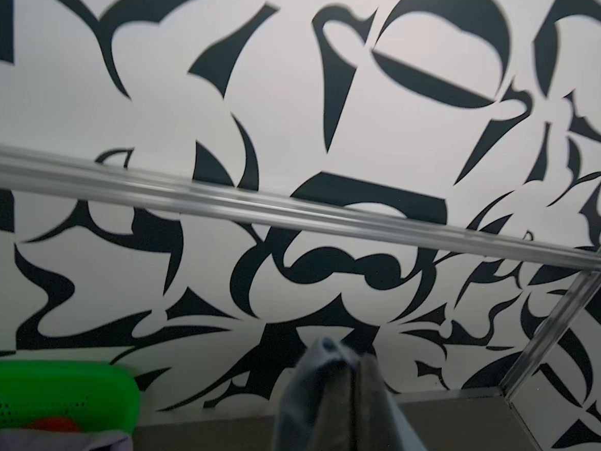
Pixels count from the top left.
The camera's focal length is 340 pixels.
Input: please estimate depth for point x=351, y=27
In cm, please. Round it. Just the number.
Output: 39
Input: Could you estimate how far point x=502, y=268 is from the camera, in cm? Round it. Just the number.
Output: 68
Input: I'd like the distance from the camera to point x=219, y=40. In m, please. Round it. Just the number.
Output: 0.38
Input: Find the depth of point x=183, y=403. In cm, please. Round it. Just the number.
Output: 70
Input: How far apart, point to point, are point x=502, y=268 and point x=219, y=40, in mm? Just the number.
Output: 659
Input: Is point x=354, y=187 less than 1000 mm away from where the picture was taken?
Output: Yes.
